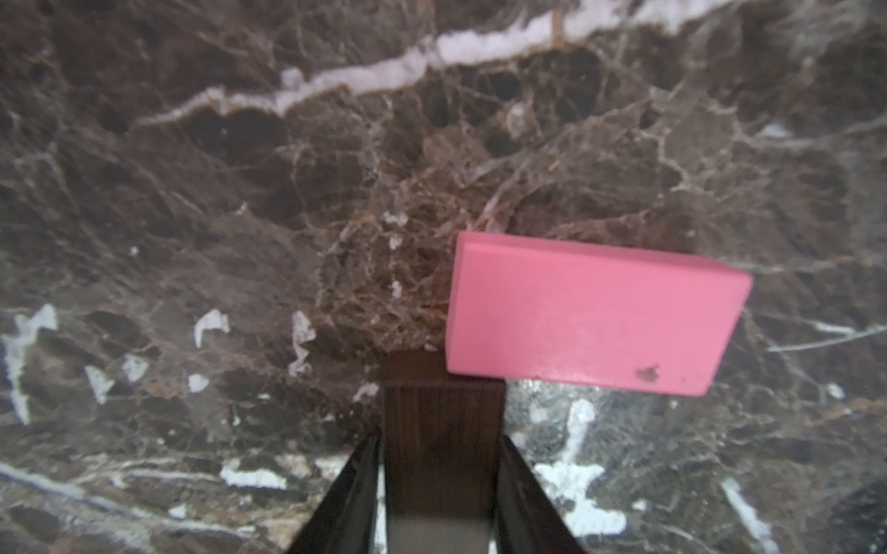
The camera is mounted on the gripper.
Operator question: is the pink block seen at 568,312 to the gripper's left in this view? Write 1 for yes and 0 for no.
0
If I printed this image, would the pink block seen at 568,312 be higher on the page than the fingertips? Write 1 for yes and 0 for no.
1
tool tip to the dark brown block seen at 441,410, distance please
30 mm
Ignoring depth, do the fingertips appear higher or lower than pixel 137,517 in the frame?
higher
